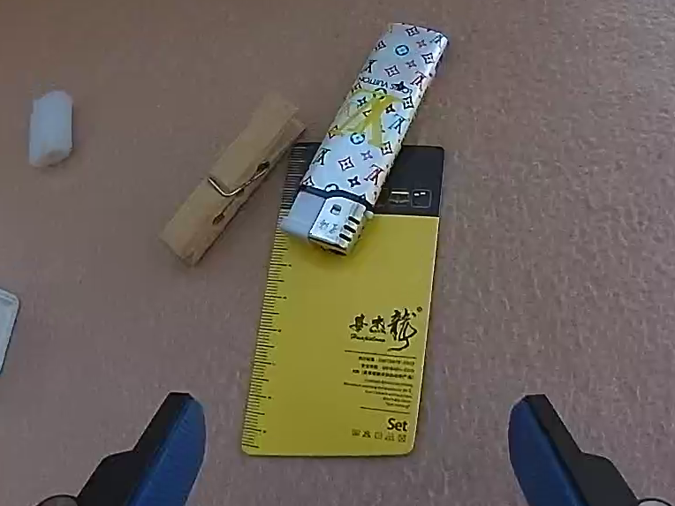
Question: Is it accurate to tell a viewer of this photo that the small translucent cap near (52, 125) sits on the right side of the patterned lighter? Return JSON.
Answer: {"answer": "no"}

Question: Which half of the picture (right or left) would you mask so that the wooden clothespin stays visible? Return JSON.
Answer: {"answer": "right"}

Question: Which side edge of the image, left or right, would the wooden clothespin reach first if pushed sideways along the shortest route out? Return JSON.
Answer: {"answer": "left"}

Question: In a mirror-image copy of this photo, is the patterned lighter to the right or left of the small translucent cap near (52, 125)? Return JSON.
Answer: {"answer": "left"}

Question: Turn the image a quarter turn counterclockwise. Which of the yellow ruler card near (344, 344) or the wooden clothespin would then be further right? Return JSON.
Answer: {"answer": "the yellow ruler card"}

